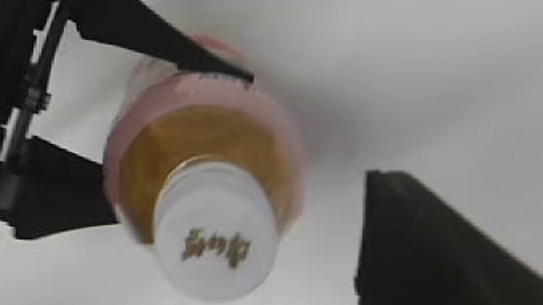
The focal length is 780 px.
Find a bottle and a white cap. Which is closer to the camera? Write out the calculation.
Bottle: at (202, 163), depth ≈ 21.8 cm
White cap: at (216, 233), depth ≈ 19.4 cm
Compare the depths: 19.4 < 21.8
Closer to the camera: white cap
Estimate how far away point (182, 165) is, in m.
0.224
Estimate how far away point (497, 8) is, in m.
0.416
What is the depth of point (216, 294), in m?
0.193
